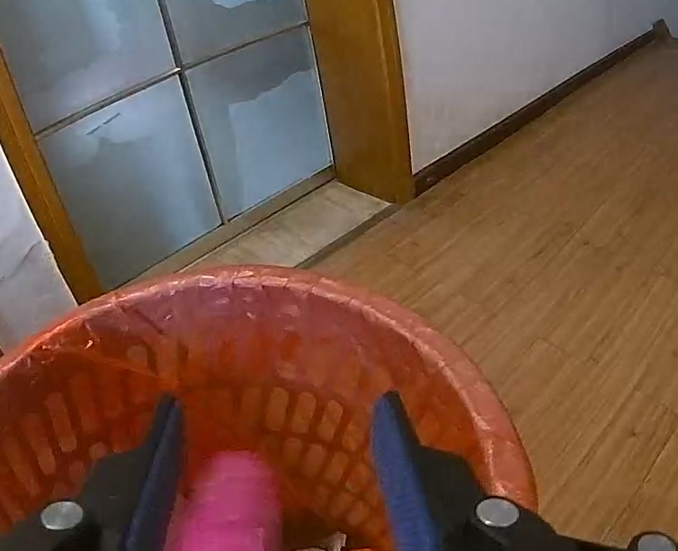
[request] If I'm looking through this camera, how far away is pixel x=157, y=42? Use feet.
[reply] Around 4.2 feet
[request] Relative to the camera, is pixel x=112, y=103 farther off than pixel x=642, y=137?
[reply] No
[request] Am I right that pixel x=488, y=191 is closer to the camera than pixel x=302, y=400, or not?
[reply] No
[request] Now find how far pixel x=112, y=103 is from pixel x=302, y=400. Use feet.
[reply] Around 3.9 feet
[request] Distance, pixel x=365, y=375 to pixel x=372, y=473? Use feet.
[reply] Around 0.3 feet
